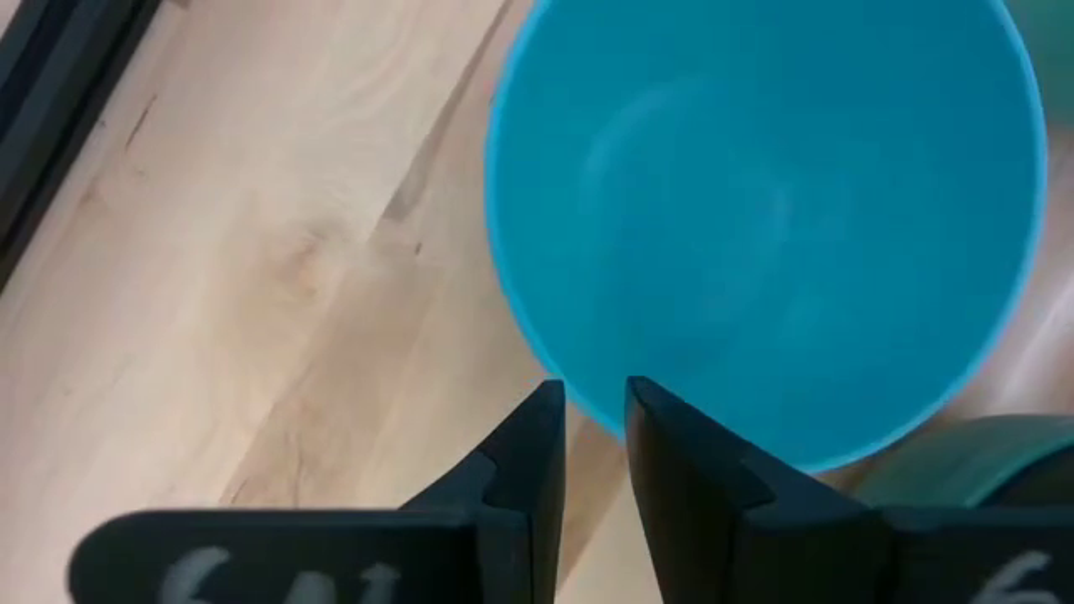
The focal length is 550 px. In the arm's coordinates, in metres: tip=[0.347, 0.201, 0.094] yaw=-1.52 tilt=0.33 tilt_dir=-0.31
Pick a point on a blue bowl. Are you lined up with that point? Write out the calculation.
Blue bowl: at (766, 168)
Where the gripper would land: (562, 372)
Error right in the picture ≈ 0.084 m
Error up in the picture ≈ 0.067 m
Picture right, in the arm's axes = (cos(yaw), sin(yaw)) = (cos(-1.52), sin(-1.52)) = (0.051, -0.999)
Picture up, in the arm's axes = (-sin(yaw), cos(yaw)) = (0.999, 0.051)
Move = error right * picture right + error up * picture up = 0.084 * (0.051, -0.999) + 0.067 * (0.999, 0.051) = (0.071, -0.080) m
New position = tip + move = (0.347, 0.201) + (0.071, -0.080) = (0.418, 0.121) m
Distance to move = sqrt(0.071^2 + (-0.080)^2) = 0.107 m
Lined up (within 0.02 m)? 0.107 >= 0.02, so no
